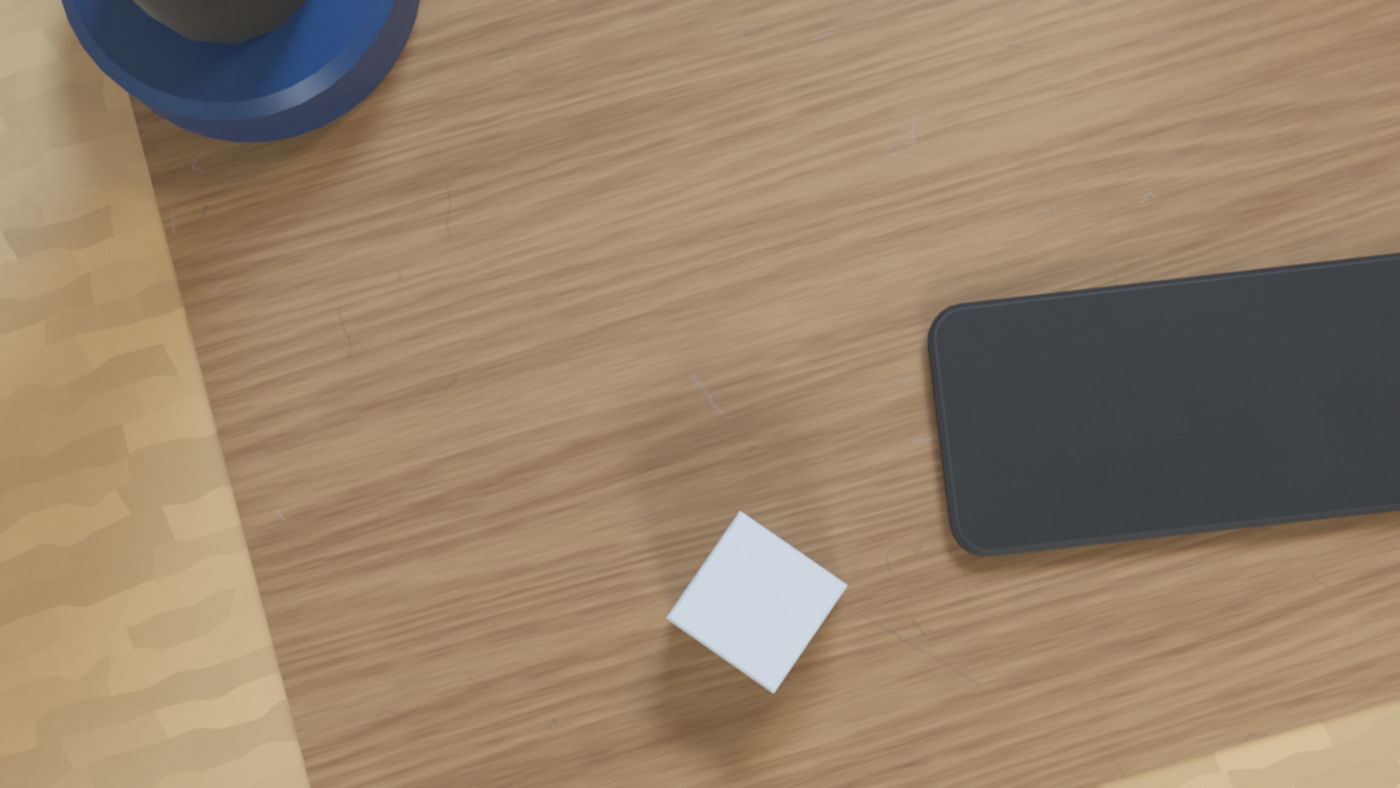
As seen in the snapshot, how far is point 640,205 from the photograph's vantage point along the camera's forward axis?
56.7 cm

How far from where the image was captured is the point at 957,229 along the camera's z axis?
0.563 metres

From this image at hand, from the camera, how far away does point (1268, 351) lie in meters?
0.548

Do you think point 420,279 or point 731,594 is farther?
point 420,279

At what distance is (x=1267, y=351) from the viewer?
548 millimetres

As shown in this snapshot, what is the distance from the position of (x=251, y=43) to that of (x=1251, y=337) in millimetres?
284

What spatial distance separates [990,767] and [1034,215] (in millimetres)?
154

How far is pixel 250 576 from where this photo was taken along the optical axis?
563 mm

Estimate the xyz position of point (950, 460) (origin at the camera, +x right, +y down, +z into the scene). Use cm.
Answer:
(6.9, 1.8, 54.9)

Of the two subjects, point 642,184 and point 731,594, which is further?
point 642,184

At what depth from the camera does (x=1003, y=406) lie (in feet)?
1.804

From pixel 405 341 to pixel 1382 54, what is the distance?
0.287 metres

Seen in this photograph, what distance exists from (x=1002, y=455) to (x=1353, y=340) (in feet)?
0.332

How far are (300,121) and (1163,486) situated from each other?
0.259 metres

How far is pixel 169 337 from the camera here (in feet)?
1.871

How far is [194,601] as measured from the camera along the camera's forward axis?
1.847ft

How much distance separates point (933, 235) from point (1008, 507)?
80mm

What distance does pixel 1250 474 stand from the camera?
545 millimetres

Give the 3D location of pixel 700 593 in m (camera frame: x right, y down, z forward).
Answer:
(0.000, 0.052, 0.522)

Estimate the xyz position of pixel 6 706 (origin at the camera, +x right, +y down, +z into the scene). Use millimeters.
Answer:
(-195, 88, 562)
